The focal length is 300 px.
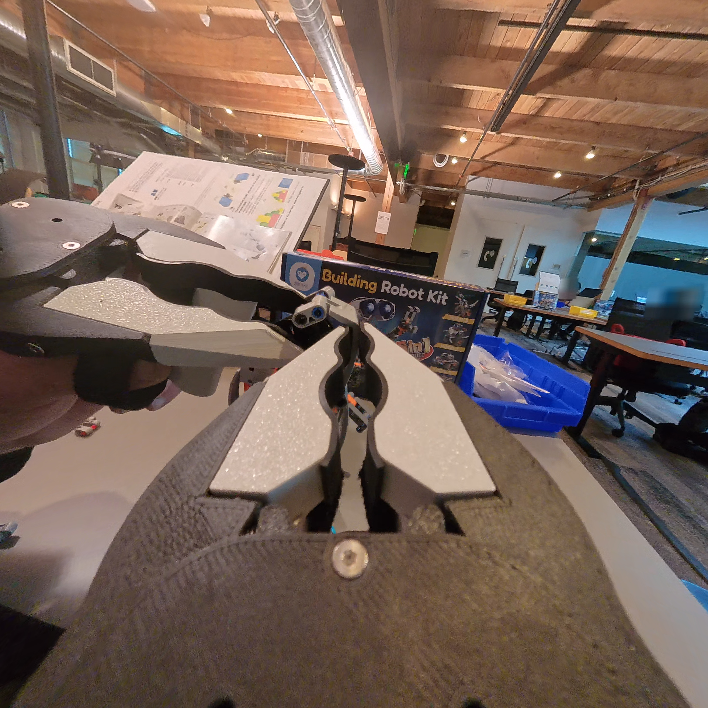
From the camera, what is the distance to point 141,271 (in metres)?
0.150

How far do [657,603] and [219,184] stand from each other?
861 mm

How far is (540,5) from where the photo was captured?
2499mm

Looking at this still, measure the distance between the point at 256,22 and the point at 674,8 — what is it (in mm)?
4189

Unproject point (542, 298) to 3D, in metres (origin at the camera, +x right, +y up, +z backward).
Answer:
(2.688, 0.798, -4.242)

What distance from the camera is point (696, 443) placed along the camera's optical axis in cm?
228.6

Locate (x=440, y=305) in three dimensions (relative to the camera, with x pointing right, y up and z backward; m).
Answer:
(0.134, 0.074, -0.457)

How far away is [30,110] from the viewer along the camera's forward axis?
15.100ft

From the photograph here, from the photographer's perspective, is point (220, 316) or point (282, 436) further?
point (220, 316)

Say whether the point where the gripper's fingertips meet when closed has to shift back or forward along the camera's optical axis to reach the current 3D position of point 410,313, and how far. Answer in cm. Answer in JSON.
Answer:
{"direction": "forward", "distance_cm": 31.6}

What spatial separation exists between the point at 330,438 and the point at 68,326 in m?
0.109

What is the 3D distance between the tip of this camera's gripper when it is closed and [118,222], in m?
0.139

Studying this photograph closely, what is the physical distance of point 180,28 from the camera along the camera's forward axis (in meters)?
4.000

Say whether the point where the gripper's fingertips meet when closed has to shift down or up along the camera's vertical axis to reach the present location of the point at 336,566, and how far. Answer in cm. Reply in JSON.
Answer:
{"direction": "down", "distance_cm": 5.0}

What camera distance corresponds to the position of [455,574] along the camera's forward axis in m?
0.048

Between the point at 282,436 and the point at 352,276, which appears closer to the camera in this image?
the point at 282,436

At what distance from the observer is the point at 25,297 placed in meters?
0.113

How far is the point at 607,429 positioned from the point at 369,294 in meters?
2.941

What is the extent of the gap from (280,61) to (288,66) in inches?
5.07

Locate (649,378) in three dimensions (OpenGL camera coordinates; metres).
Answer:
(2.108, -0.175, -2.121)

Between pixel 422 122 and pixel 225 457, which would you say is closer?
pixel 225 457

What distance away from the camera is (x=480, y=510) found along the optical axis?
61 millimetres

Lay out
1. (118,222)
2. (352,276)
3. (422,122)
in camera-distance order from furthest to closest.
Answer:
(422,122), (352,276), (118,222)

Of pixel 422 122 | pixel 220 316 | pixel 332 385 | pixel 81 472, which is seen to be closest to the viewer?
pixel 332 385

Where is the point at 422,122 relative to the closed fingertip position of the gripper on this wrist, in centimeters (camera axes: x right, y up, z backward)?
(113.4, 380.9, -474.8)

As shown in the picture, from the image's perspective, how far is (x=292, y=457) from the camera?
71 millimetres

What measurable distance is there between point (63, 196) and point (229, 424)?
4.488 ft
